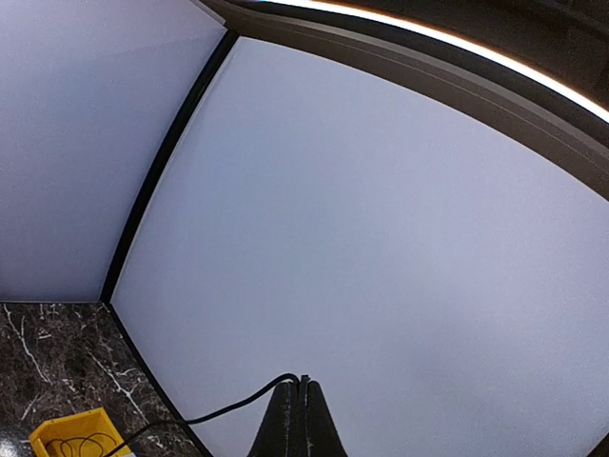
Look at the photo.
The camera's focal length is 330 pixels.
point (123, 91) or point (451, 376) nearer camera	point (451, 376)
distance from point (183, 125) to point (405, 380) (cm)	83.4
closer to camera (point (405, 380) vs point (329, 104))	point (405, 380)
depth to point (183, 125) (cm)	85.9
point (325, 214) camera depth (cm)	61.0
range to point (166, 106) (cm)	81.2
